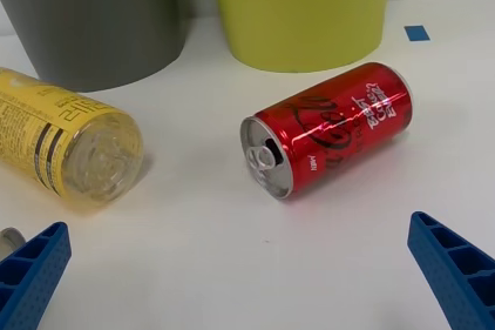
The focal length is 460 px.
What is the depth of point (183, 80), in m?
0.436
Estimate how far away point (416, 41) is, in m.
0.447
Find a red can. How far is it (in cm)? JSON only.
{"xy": [293, 145], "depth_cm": 25.5}
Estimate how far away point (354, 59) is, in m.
0.424
